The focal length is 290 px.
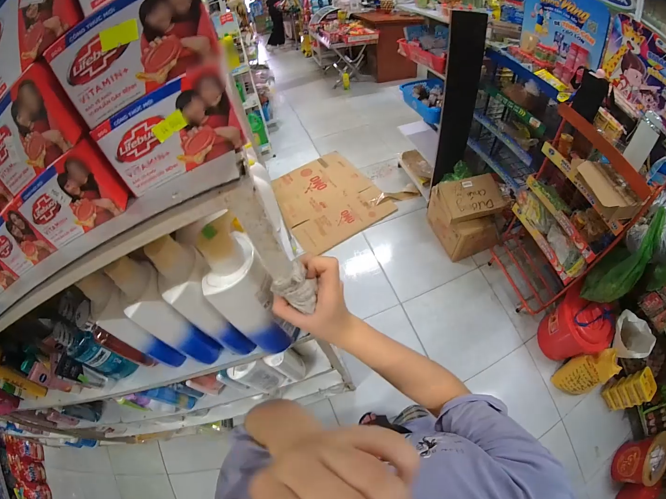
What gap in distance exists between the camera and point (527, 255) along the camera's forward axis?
4.445ft

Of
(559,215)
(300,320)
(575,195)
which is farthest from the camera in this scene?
(575,195)

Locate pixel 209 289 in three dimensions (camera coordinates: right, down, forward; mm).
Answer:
(-121, 39, 262)

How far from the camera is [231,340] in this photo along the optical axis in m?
0.365

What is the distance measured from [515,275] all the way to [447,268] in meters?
0.396

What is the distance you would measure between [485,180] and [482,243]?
1.065ft

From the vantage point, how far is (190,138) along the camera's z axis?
0.151 metres

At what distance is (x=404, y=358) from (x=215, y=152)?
0.914ft

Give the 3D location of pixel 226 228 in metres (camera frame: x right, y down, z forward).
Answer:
(-0.095, -0.018, 0.243)

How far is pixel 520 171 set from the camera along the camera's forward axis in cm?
137.8

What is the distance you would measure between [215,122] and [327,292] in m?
0.182

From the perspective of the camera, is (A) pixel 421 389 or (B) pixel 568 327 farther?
(B) pixel 568 327

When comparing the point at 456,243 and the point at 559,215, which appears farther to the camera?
the point at 456,243

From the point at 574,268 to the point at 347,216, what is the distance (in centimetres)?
126.8

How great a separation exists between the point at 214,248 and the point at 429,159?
1.619 m

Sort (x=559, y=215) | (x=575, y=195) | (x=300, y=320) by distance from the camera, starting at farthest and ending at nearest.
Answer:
(x=575, y=195) > (x=559, y=215) > (x=300, y=320)

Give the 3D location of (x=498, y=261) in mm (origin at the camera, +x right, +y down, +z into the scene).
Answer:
(907, 64, 1392)

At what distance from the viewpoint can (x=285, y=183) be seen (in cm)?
194.8

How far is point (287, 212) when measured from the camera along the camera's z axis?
1.766 meters

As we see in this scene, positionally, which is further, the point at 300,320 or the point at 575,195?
the point at 575,195

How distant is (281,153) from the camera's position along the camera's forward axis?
82.64 inches

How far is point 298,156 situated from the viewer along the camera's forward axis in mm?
2047

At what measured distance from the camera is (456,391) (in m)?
0.312
